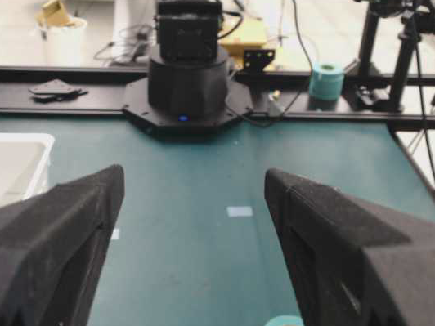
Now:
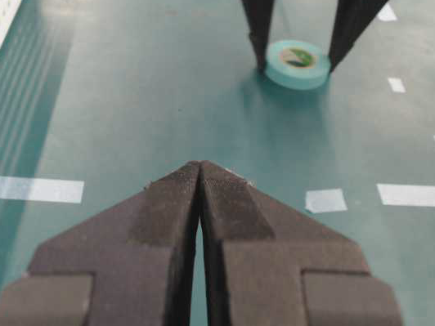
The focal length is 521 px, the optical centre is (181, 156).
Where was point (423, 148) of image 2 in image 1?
out of view
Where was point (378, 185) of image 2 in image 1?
out of view
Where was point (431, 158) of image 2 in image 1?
out of view
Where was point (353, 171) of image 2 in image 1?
out of view
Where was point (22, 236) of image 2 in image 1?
out of view
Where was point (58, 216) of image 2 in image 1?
out of view
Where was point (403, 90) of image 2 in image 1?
out of view
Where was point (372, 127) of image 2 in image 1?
out of view
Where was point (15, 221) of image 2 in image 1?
out of view
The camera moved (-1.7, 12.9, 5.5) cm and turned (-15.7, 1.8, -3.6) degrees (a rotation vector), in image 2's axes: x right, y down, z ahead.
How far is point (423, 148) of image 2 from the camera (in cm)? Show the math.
Same point in image 1: out of view, so can't triangulate
Depth by eye: about 36.7 cm
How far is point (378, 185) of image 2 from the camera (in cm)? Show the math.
Same point in image 1: out of view, so can't triangulate
Depth by eye: about 33.9 cm
